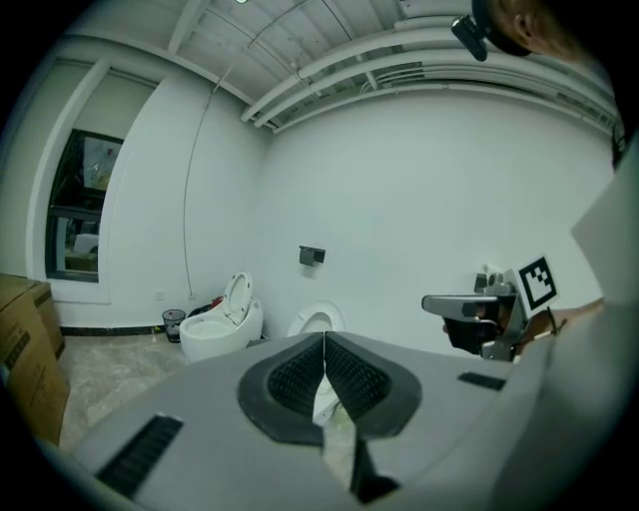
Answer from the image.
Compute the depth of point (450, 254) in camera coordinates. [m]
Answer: 0.675 m
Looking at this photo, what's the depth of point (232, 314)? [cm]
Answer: 109.9 cm
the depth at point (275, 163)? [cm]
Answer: 160.5 cm
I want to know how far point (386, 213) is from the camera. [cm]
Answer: 89.3 cm
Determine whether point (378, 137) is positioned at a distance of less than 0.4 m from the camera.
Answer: no
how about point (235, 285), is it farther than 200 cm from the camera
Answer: no
